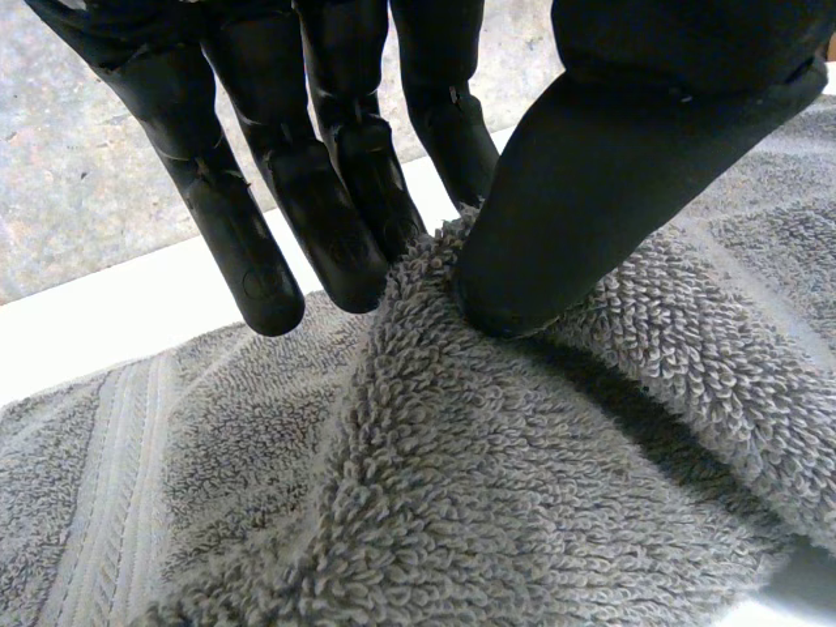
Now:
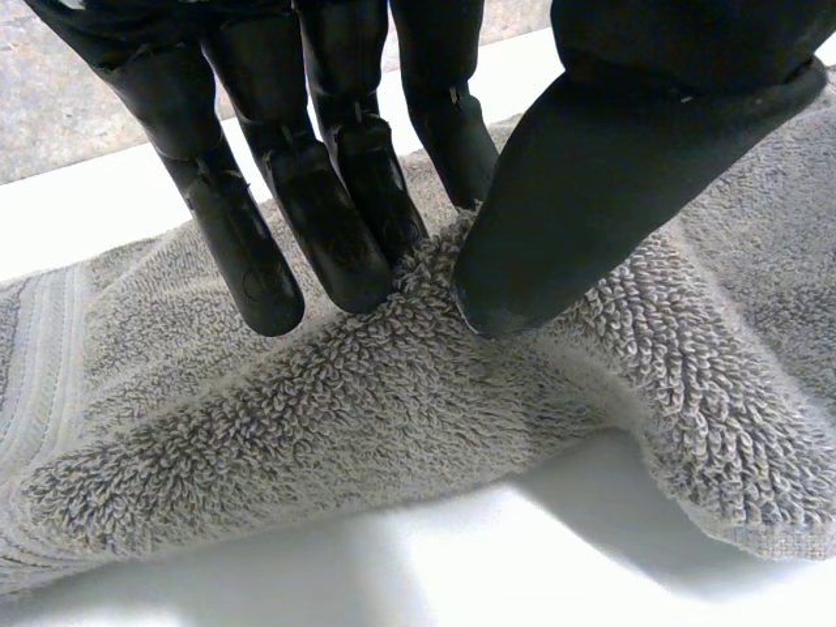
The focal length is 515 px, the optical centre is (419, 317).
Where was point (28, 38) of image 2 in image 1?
[123, 134]
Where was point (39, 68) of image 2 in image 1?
[131, 161]
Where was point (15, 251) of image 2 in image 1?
[97, 340]
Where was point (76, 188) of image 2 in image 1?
[159, 273]
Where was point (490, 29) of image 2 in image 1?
hidden
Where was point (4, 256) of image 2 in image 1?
[87, 346]
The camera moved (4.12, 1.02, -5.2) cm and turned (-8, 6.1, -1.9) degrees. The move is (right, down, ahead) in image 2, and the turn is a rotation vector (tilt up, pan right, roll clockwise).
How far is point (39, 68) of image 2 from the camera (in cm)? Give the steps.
Match in image 1: (131, 161)
Lens distortion: small
Corrected for the turn = (131, 161) rotated by (8, -6.1, 1.9) degrees = (41, 52)
Shift in y = 52 − 68 = -16 px
Pixels from centre = 52 − 317 = -265 px
Depth = (focal length × move down − pixels from centre × move ahead) ÷ shift = (515 × 1.02 − (-265) × (-5.2)) ÷ (-16) = (525.3 − 1378) ÷ (-16) = -852.7 ÷ (-16) = 53.3 cm
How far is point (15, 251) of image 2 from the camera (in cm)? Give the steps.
Match in image 1: (97, 340)
Lens distortion: small
Corrected for the turn = (97, 340) rotated by (8, -6.1, 1.9) degrees = (14, 254)
Shift in y = 254 − 251 = 3 px, too small to triangulate
Estimated depth ≈ 41.7 cm
